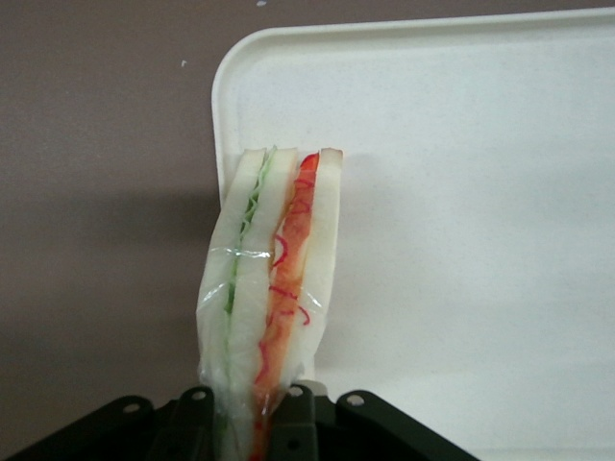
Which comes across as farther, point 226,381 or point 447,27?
point 447,27

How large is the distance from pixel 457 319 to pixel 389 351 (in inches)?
1.74

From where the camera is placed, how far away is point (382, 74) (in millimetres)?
194

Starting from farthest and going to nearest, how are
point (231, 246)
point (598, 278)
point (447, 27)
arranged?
1. point (598, 278)
2. point (447, 27)
3. point (231, 246)

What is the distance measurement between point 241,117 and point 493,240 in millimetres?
155

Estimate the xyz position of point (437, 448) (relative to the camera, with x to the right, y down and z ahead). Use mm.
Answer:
(31, 52, 90)

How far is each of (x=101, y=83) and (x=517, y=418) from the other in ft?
1.026

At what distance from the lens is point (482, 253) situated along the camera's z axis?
0.209 m

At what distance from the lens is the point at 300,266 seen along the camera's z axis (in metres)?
0.133

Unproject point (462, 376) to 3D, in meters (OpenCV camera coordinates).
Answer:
(0.092, 0.086, 0.224)

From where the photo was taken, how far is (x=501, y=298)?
0.214 metres

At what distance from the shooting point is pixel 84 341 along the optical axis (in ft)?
0.766

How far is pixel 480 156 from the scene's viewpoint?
0.654 ft

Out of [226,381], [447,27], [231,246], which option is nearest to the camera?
[226,381]

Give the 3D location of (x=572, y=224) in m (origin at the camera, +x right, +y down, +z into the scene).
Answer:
(0.144, -0.006, 0.204)

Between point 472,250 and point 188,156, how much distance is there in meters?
0.168

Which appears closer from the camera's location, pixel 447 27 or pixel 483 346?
pixel 447 27

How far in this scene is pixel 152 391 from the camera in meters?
0.238

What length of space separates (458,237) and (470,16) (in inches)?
4.50

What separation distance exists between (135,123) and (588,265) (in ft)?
0.873

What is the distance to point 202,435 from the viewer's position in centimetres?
9.2

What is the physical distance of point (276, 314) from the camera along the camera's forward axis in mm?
121

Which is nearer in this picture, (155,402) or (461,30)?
(461,30)
